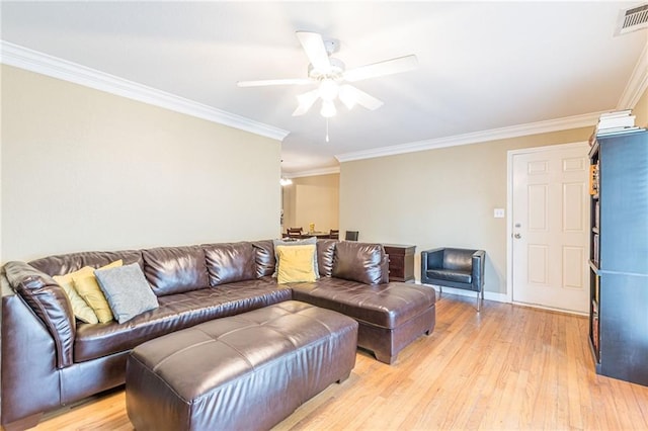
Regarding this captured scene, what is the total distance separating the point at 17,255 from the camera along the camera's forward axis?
231cm

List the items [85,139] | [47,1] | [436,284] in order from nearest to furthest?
[47,1] → [85,139] → [436,284]

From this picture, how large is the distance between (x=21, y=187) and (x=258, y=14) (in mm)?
2279

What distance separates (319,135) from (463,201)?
2.41 metres

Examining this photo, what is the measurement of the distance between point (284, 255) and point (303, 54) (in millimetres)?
2030

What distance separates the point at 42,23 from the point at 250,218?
2615 millimetres

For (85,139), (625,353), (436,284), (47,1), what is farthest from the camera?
(436,284)

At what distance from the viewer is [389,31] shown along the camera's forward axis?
1.98 m

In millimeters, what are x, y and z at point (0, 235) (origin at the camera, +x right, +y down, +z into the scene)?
(-2446, 149, 2238)

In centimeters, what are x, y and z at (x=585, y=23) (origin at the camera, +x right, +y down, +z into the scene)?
(165, -121, 187)

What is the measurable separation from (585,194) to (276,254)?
3833 millimetres

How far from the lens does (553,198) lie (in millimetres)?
3828

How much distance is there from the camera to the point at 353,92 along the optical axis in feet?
7.51

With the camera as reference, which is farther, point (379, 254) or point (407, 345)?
point (379, 254)

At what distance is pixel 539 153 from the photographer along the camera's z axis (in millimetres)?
3924

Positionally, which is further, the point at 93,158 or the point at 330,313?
the point at 93,158

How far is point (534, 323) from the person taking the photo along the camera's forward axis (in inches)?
132

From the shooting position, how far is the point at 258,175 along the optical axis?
4.15m

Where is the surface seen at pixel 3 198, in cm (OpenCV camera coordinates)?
(-243, -13, 225)

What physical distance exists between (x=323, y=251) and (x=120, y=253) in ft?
6.59

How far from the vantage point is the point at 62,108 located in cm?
252

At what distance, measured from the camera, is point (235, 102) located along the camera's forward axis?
10.7 feet

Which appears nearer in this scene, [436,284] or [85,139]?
[85,139]
